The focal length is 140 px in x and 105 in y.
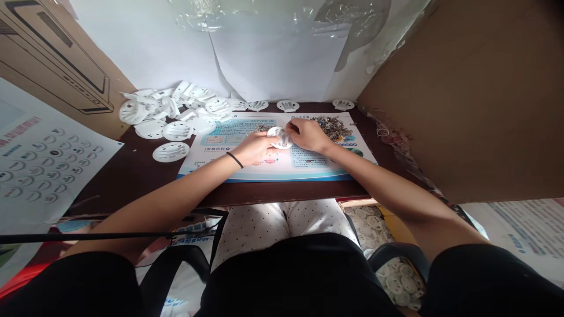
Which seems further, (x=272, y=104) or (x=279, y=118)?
(x=272, y=104)

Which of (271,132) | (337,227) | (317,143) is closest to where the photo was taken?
(317,143)

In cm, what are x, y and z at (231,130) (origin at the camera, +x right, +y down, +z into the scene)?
(-12.9, -9.9, 36.4)

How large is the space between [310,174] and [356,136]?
0.203 metres

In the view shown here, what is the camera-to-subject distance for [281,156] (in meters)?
0.320

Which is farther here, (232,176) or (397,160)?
(397,160)

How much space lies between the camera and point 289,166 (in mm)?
302

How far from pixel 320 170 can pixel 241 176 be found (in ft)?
0.525

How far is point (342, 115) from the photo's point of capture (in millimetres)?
419

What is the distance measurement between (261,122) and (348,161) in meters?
0.264

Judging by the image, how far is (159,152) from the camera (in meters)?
0.302

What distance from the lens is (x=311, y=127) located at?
0.891 feet

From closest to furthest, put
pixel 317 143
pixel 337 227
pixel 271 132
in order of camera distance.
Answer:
1. pixel 317 143
2. pixel 271 132
3. pixel 337 227

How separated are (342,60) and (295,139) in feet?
1.007

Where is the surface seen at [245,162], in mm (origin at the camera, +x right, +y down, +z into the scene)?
(-67, 8, 258)

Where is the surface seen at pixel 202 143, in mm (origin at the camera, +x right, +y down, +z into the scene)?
(-188, -50, 333)

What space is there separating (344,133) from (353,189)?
0.640ft

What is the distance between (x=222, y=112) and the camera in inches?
14.54

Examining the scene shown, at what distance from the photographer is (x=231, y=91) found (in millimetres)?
404

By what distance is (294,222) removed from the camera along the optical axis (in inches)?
17.13

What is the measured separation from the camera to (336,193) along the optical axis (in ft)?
0.914

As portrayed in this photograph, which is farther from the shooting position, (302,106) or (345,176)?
(302,106)

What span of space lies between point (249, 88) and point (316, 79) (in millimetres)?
190
